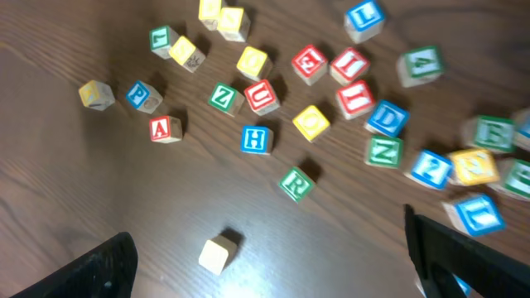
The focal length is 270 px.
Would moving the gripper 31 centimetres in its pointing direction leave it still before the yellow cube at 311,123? no
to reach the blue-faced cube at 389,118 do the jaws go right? yes
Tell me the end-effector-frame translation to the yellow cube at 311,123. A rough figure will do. 5 centimetres right, then 3 centimetres down, then 21 centimetres forward
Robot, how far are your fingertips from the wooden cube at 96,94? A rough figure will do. 39 centimetres
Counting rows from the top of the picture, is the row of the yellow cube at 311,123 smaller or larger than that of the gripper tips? smaller
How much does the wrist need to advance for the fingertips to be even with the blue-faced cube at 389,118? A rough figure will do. 19 centimetres
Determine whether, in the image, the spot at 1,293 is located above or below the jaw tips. below
